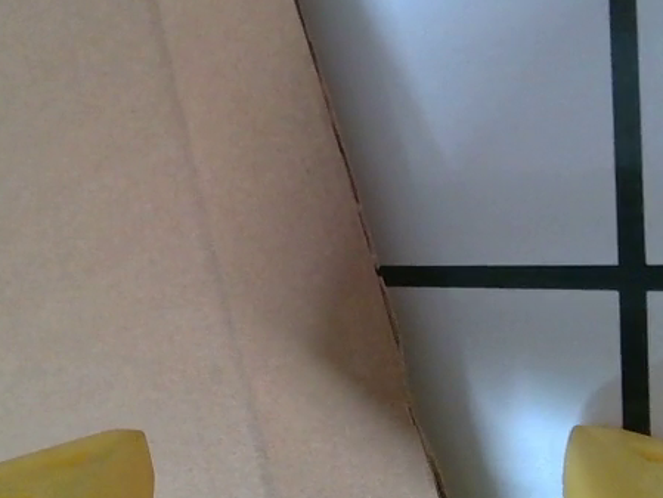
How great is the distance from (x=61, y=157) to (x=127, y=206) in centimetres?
3.7

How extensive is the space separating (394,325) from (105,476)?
56mm

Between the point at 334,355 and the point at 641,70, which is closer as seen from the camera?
the point at 641,70

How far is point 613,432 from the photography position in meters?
0.084

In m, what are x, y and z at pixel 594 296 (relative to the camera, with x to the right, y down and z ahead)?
(0.042, 0.007, 0.091)

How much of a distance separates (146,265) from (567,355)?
10.8cm

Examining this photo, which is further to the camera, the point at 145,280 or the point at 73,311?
the point at 73,311

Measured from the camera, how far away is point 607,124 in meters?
0.089

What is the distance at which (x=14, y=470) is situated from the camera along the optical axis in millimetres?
77

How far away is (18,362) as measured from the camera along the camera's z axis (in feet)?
0.648

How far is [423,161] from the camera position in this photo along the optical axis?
0.354ft

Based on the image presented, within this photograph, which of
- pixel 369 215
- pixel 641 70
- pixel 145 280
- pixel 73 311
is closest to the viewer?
pixel 641 70

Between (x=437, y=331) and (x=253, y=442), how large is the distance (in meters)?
0.056

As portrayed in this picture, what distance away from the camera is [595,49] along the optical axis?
90 mm

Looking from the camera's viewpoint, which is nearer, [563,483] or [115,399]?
[563,483]

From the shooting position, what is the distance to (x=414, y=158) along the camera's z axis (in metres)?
0.109

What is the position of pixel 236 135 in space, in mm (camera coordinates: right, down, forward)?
(-22, -26, 135)

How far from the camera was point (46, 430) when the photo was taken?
0.618ft

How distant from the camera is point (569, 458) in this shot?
0.296ft

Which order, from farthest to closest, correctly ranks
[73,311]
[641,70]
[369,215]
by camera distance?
[73,311], [369,215], [641,70]

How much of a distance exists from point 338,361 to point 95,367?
0.288 feet

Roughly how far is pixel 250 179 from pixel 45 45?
99 mm

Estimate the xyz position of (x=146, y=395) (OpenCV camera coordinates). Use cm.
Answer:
(-4.9, 3.9, 15.8)
